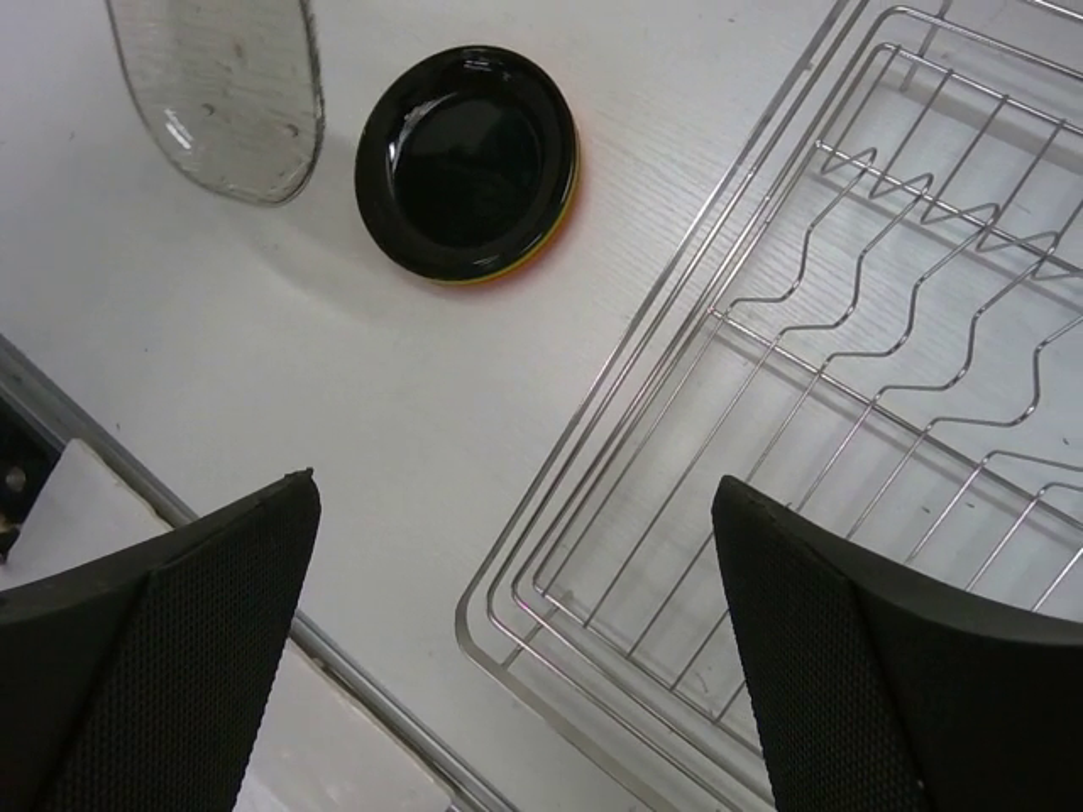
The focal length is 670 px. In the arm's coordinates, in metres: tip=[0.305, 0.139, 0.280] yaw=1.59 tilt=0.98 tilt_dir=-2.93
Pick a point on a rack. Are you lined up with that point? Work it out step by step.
Rack: pixel (855, 339)
Spot straight below the gripper: (652, 471)
Error right in the image ≈ 0.116 m
Error up in the image ≈ 0.076 m
Image right, in the arm's axes = (cos(yaw), sin(yaw)) = (cos(1.59), sin(1.59)) = (-0.019, 1.000)
Image up, in the arm's axes = (-sin(yaw), cos(yaw)) = (-1.000, -0.019)
Move = error right * image right + error up * image up = 0.116 * (-0.019, 1.000) + 0.076 * (-1.000, -0.019) = (-0.078, 0.115) m
Goal = tip + move = (0.305, 0.139) + (-0.078, 0.115) = (0.227, 0.254) m
Length of the move = sqrt((-0.078)^2 + 0.115^2) = 0.139 m
Lined up (within 0.02 m)? 0.139 >= 0.02, so no
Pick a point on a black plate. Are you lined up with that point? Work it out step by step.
Black plate: pixel (467, 151)
Spot straight below the gripper: (652, 471)
Error right in the image ≈ -0.115 m
Error up in the image ≈ 0.207 m
Image right, in the arm's axes = (cos(yaw), sin(yaw)) = (cos(1.59), sin(1.59)) = (-0.019, 1.000)
Image up, in the arm's axes = (-sin(yaw), cos(yaw)) = (-1.000, -0.019)
Move = error right * image right + error up * image up = -0.115 * (-0.019, 1.000) + 0.207 * (-1.000, -0.019) = (-0.205, -0.119) m
Goal = tip + move = (0.305, 0.139) + (-0.205, -0.119) = (0.100, 0.020) m
Length of the move = sqrt((-0.205)^2 + (-0.119)^2) = 0.237 m
Lined up (within 0.02 m)? 0.237 >= 0.02, so no
